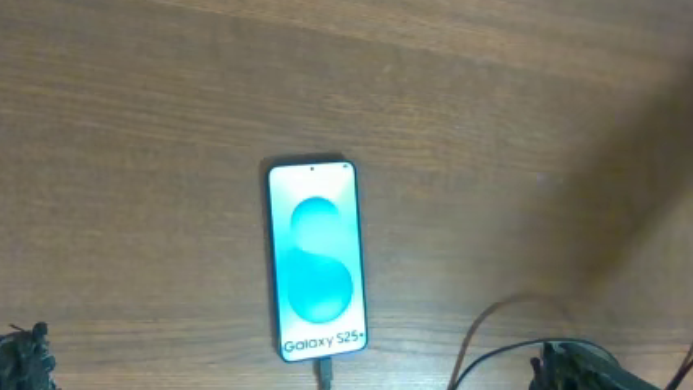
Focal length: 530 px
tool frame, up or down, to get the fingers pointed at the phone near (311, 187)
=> down
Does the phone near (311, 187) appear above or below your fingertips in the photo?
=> above
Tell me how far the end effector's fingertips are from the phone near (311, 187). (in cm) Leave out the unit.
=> 33.4
